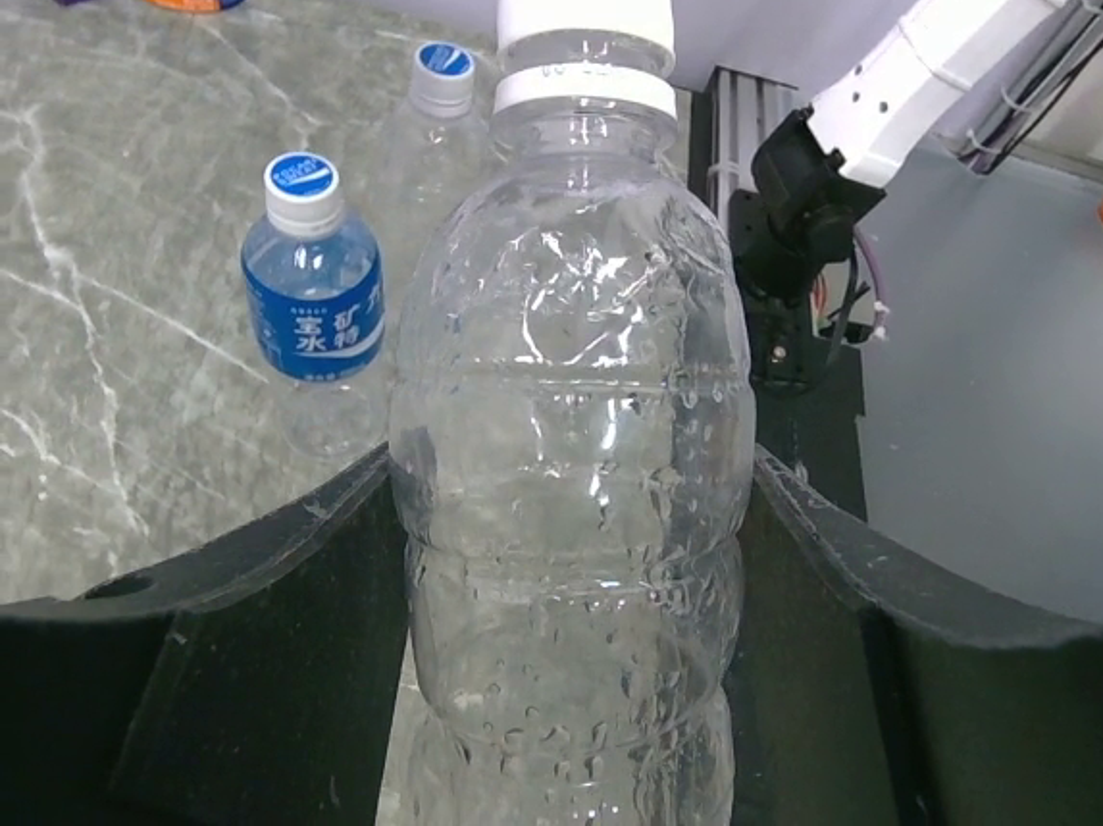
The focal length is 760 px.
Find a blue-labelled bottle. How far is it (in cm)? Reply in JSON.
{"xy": [310, 257], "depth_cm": 32.8}
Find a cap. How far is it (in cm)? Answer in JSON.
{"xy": [305, 208], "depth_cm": 31.1}
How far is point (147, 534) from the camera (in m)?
0.415
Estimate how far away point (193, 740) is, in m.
0.066
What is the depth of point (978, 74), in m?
0.444
